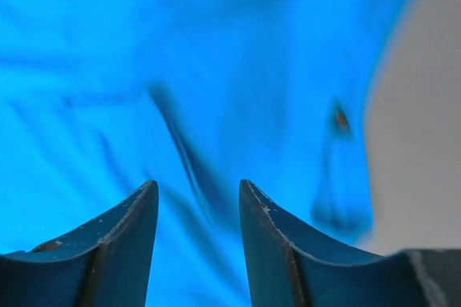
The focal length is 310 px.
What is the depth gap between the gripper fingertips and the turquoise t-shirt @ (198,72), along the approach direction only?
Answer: Around 3.3 inches to go.
